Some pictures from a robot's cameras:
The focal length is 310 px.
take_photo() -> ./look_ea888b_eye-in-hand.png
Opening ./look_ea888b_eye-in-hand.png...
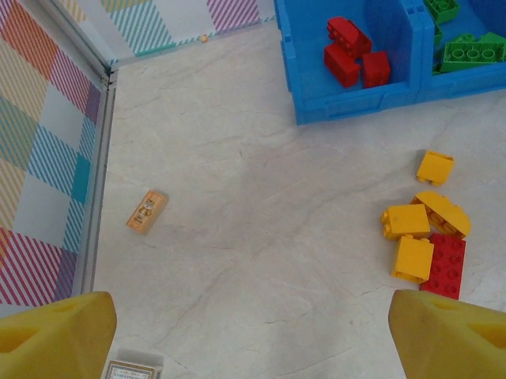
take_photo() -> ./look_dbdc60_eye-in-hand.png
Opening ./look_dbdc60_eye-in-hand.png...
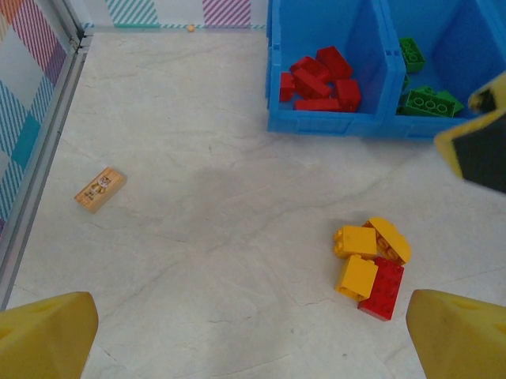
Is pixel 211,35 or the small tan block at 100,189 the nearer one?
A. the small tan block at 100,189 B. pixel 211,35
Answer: A. the small tan block at 100,189
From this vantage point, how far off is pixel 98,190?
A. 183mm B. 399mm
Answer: B. 399mm
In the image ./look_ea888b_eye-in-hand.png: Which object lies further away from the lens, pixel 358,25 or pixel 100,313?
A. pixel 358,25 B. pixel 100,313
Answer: A. pixel 358,25
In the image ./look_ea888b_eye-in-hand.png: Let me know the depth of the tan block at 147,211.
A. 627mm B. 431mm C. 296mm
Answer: B. 431mm
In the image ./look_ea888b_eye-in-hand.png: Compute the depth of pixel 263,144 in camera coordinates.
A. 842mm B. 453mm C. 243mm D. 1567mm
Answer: B. 453mm
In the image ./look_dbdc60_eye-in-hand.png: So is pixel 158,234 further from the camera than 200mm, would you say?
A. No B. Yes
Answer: B. Yes
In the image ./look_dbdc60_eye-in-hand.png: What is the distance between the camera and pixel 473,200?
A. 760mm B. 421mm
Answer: B. 421mm
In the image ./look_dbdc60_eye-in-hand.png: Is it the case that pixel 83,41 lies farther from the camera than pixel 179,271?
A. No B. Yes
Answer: B. Yes
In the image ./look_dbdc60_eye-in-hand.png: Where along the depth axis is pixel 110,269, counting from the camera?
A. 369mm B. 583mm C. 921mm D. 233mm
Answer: A. 369mm
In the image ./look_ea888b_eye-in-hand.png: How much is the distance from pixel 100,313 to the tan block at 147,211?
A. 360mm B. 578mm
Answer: A. 360mm
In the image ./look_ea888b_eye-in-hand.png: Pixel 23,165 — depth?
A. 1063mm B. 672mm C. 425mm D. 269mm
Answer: C. 425mm
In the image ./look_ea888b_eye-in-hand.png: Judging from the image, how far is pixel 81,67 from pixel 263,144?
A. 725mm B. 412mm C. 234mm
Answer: B. 412mm
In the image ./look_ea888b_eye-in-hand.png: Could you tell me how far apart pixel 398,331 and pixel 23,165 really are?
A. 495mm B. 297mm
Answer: A. 495mm
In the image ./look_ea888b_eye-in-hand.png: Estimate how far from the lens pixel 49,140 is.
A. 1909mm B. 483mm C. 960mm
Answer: B. 483mm
